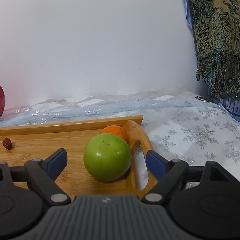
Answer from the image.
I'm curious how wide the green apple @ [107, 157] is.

about 5.6 centimeters

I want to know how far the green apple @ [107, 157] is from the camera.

about 17.1 centimeters

